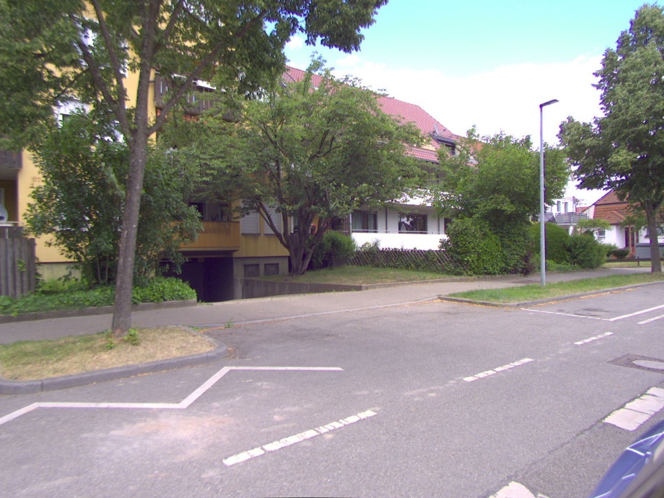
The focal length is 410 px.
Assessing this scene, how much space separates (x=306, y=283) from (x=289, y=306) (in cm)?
435

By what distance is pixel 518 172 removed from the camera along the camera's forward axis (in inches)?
628

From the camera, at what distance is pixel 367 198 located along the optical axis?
12249 mm

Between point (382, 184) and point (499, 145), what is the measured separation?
26.5 feet

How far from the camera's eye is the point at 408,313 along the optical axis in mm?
9306

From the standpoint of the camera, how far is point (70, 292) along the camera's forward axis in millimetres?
8602

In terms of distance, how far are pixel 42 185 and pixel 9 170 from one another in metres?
5.41

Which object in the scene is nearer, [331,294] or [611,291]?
[331,294]

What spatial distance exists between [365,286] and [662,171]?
17633mm

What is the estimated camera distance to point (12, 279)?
807 cm

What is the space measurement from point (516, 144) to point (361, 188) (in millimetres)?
11274

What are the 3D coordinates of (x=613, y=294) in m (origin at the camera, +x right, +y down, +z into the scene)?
(8.72, 1.34, 13.35)

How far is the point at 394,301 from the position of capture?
11.0 meters

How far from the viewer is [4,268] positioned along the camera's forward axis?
8.00 metres

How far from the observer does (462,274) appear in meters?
16.5

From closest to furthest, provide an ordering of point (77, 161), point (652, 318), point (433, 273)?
1. point (77, 161)
2. point (652, 318)
3. point (433, 273)

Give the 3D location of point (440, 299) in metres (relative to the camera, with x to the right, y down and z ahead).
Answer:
(3.02, 1.36, 11.76)

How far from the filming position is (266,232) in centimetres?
1861

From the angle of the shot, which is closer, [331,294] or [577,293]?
[331,294]

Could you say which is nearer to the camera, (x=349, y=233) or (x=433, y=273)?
(x=433, y=273)

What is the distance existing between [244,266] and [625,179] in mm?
19075

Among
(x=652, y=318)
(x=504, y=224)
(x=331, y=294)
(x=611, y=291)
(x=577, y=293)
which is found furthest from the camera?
(x=504, y=224)

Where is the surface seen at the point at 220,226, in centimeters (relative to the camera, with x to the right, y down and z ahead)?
(-453, -88, 1650)
